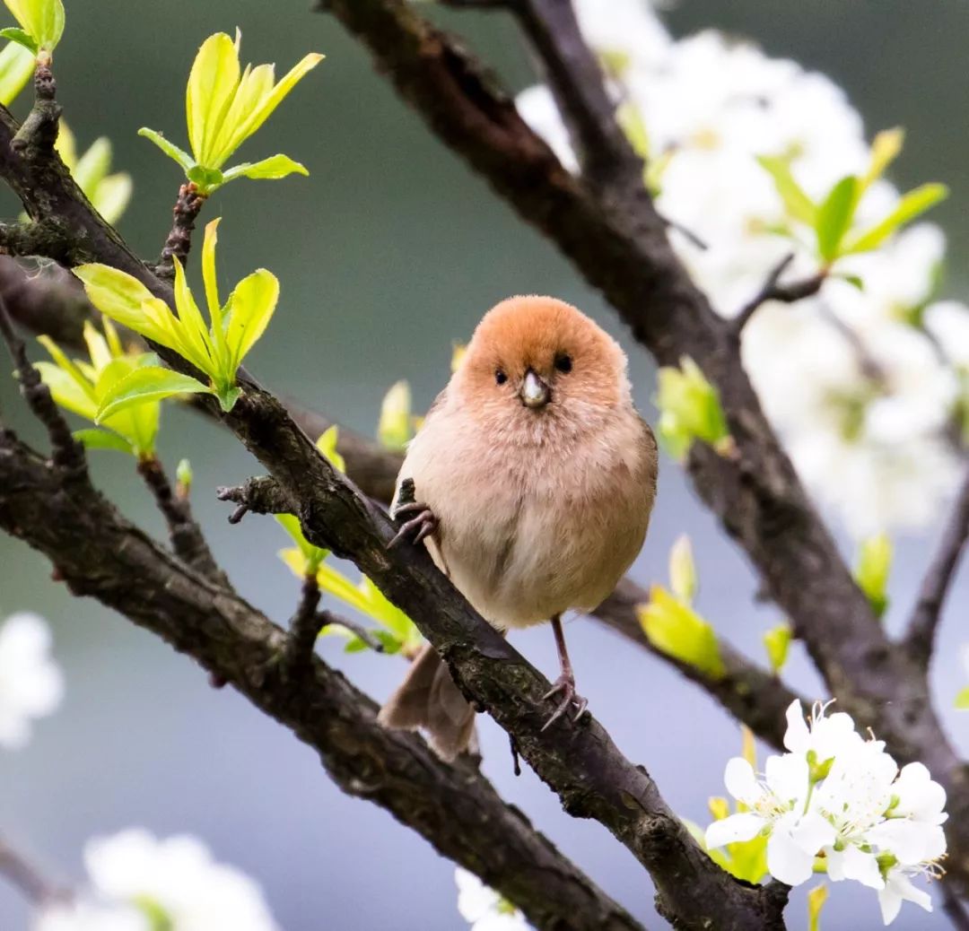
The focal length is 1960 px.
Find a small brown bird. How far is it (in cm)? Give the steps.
Location: (523, 491)
Edges: (449, 758), (573, 308)
Apparent size = sqrt((573 - 449)**2 + (758 - 308)**2) = 467 px
Real size ~ 9.6 cm
Distance = focal length * real size / apparent size = 1960 * 9.6 / 467 = 40.3 cm
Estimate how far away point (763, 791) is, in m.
0.313
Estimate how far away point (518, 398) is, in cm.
40.6
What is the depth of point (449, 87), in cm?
47.7
